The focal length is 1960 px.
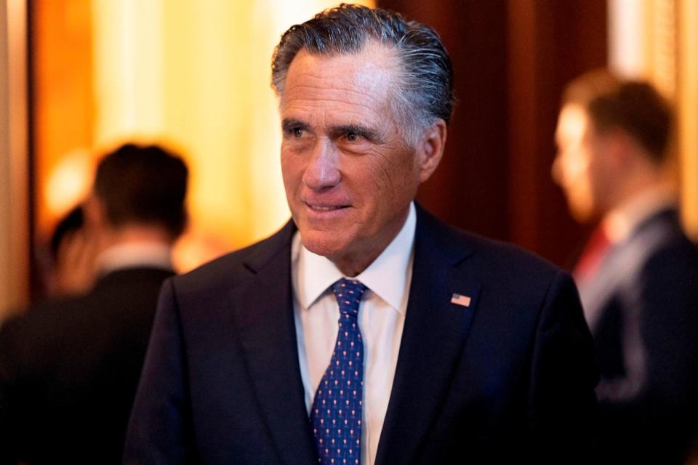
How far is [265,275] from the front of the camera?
4320 mm

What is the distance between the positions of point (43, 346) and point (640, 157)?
263cm

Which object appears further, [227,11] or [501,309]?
[227,11]

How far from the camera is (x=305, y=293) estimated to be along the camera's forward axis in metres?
4.32

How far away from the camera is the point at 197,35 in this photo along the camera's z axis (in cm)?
906

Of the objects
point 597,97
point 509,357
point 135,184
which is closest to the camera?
point 509,357

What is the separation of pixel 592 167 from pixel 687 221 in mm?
1610

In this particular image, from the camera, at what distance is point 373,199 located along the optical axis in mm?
4035

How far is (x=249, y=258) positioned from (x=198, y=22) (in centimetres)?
479

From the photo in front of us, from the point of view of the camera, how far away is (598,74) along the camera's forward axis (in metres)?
8.55

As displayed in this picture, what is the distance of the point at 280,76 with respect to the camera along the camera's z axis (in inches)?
169

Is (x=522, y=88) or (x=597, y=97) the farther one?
(x=522, y=88)

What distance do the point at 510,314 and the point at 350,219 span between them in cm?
42

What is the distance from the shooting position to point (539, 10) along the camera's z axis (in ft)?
28.8

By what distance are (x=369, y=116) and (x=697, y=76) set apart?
4.88 m

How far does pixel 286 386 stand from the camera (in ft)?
13.2

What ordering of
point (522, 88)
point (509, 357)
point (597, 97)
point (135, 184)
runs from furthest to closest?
point (522, 88), point (597, 97), point (135, 184), point (509, 357)

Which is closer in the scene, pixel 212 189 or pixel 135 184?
pixel 135 184

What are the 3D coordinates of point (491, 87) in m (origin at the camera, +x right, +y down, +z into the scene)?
(0.66, -0.67, 9.04)

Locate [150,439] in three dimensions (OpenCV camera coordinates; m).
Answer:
(-0.41, 0.42, 4.02)

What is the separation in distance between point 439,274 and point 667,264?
2211 millimetres

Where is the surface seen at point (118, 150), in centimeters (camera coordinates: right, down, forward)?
(-70, -25, 594)

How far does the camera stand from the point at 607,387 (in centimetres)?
622
